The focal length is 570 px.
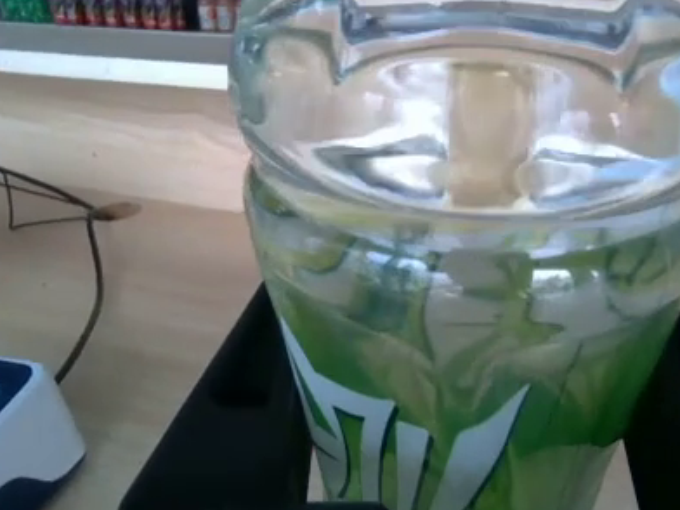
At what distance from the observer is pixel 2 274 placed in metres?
0.54

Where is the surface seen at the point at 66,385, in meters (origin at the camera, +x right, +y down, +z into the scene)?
(-0.180, 0.088, 0.405)

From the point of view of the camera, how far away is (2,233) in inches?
23.87

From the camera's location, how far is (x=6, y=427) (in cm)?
28.4

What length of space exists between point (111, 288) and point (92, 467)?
21.3 centimetres

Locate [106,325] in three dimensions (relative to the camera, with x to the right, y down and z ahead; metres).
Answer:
(-0.180, 0.055, 0.472)

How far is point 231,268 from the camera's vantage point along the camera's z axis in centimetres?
54.3

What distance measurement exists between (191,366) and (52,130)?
0.38 m

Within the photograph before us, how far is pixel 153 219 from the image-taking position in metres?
0.62

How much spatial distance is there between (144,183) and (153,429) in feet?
1.12

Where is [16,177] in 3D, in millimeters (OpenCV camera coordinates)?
(-365, -88, 701)

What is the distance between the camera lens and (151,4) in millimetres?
2125

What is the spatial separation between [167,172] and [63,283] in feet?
0.50

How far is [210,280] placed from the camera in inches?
20.79

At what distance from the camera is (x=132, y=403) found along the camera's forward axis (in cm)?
38.5

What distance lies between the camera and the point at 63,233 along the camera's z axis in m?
0.60

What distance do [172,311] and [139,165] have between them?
21.0cm

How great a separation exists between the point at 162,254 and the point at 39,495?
0.29m
